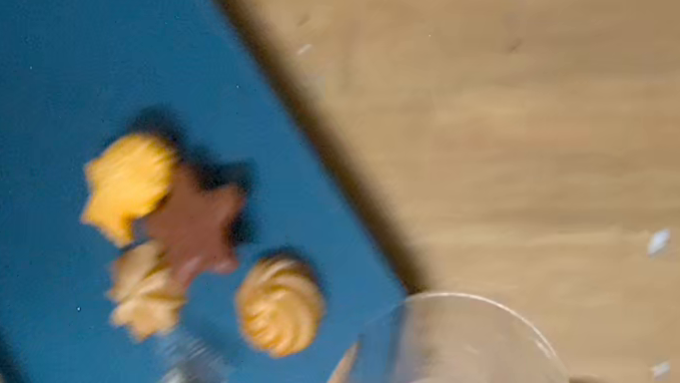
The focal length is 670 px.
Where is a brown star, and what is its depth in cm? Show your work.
Pixel: (187, 225)
Edges: (187, 287), (197, 175)
Apparent span = √((197 − 187)² + (287 − 175)²) = 112 px
Physical span ≈ 4.8 cm
Distance from the camera = focal length × physical span / apparent span = 670 × 4.8 / 112 = 28.7 cm
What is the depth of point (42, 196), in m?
0.352
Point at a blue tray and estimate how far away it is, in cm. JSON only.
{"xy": [67, 40], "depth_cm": 33.7}
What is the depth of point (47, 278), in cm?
35.6
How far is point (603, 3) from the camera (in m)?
0.248
